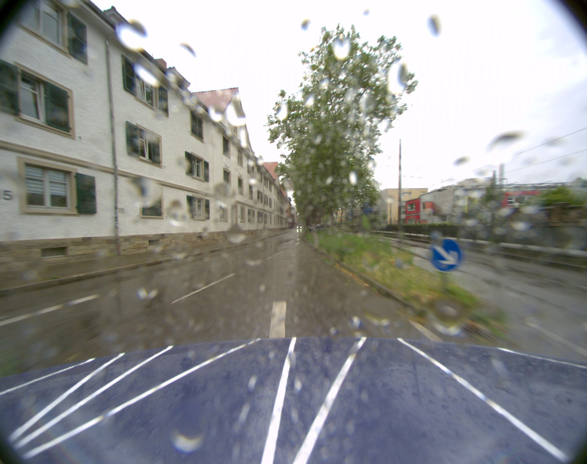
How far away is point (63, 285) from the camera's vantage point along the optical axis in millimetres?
5596

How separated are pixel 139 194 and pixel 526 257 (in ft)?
53.5

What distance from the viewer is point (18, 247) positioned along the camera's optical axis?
21.2 ft

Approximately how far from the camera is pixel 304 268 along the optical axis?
8.01m

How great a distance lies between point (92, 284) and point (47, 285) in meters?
0.83

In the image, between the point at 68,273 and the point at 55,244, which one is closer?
the point at 68,273

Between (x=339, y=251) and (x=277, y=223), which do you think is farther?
(x=277, y=223)

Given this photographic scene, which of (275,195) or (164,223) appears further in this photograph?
(275,195)

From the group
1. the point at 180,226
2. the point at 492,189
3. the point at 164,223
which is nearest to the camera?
the point at 164,223

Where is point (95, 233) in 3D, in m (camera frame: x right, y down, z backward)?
(-8.30, -0.05, -8.60)

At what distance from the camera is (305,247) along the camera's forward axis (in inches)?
446

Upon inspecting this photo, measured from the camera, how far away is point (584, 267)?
5.35 metres

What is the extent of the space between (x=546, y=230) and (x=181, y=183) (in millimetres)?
17461

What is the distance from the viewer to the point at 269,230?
36801mm

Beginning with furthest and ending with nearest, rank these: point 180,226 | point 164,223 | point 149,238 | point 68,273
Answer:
1. point 180,226
2. point 164,223
3. point 149,238
4. point 68,273

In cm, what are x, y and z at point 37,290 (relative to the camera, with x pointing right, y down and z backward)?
(-640, 139, -511)

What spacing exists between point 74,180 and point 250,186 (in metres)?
18.0

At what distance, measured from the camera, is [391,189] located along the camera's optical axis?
64081 millimetres

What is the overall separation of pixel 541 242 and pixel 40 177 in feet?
60.7

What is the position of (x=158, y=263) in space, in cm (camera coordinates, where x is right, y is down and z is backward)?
(-565, 122, -854)

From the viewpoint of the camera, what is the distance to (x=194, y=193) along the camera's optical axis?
14602 mm

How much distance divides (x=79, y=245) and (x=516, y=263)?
588 inches

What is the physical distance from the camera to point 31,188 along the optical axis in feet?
22.8
